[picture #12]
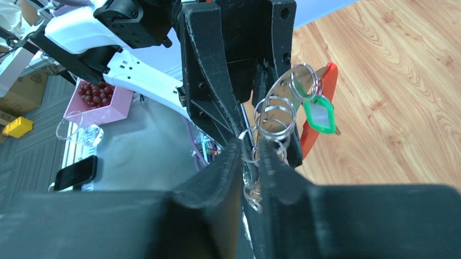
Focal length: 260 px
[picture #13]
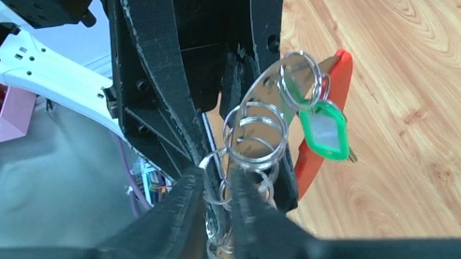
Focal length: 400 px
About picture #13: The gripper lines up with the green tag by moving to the right.
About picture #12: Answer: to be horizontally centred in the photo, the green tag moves left.
